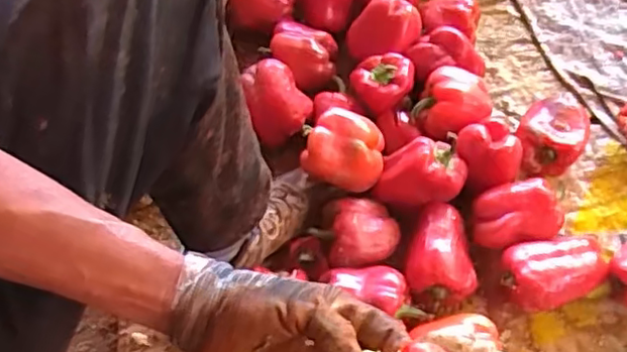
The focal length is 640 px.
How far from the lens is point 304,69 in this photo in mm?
954

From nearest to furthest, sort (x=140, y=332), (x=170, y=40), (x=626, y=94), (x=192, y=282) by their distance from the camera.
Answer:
1. (x=192, y=282)
2. (x=170, y=40)
3. (x=140, y=332)
4. (x=626, y=94)

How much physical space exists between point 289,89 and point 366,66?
121mm

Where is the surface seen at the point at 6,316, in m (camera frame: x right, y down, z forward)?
(-0.197, 0.090, 0.423)

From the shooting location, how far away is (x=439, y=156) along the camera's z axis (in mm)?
821

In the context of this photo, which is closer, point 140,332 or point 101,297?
point 101,297

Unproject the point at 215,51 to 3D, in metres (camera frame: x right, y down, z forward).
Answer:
(-0.078, -0.099, 0.516)

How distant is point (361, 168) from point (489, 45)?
1.209 ft

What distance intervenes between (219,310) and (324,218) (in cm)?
44.3

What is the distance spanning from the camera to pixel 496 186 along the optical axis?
824mm

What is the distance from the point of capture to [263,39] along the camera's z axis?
3.303ft

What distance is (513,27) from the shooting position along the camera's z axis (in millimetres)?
1022

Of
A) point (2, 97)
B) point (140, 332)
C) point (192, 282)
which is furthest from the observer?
point (140, 332)

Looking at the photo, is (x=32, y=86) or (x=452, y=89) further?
(x=452, y=89)

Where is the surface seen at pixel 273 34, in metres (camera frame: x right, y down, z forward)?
(-0.061, -0.216, 0.985)

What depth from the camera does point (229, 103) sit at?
25.05 inches

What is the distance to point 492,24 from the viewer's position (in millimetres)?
1028

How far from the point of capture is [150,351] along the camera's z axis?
2.752 feet

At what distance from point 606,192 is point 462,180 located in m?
0.223

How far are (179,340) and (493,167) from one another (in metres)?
0.533

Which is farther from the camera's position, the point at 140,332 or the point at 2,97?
the point at 140,332

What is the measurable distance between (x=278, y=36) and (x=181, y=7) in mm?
497

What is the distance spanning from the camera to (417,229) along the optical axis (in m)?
0.812
